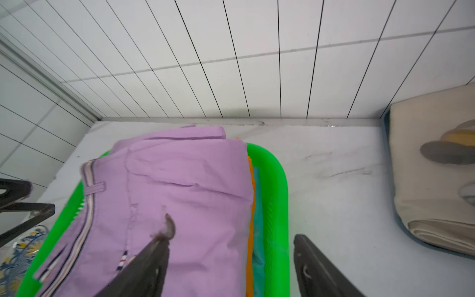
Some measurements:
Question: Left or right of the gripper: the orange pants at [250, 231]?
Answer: right

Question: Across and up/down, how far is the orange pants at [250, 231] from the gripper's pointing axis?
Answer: 2.0 cm right / 8.4 cm down

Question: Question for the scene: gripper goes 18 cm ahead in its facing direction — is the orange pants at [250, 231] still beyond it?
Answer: no

